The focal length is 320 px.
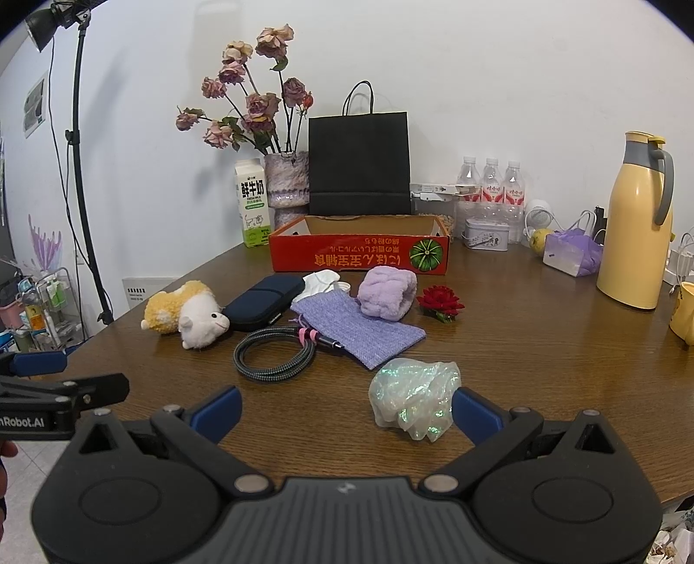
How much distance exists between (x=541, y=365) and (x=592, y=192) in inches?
29.37

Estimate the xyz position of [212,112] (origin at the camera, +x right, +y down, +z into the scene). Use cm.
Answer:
(-44.3, -65.3, 83.5)

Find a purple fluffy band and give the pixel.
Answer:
(388, 293)

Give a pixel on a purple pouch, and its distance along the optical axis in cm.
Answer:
[360, 334], 35.4 cm

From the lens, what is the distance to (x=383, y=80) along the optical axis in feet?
2.316

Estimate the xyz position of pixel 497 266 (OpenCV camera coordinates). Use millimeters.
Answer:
(303, -94, 603)

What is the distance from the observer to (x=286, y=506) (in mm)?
49

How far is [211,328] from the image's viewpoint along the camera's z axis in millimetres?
358

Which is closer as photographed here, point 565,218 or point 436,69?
point 436,69

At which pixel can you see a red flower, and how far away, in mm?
[440, 302], 402 mm

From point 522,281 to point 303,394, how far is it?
0.450 metres

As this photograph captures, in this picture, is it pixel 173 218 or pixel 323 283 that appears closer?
pixel 323 283

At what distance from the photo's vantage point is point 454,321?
404 millimetres

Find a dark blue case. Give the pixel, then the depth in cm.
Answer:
(262, 302), 42.0 cm

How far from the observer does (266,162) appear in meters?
0.773

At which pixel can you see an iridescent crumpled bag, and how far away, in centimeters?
(414,395), 21.2 centimeters

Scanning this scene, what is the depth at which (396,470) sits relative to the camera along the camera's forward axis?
20.8 centimetres

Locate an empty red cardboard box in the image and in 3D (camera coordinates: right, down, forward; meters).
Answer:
(360, 256), at (0.021, -0.100, 0.570)

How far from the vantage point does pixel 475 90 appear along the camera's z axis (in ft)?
2.168

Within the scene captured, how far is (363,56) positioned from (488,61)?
345mm

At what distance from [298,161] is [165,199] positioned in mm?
604

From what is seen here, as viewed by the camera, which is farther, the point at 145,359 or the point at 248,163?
the point at 248,163

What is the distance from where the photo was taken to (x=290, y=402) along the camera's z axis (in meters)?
0.281
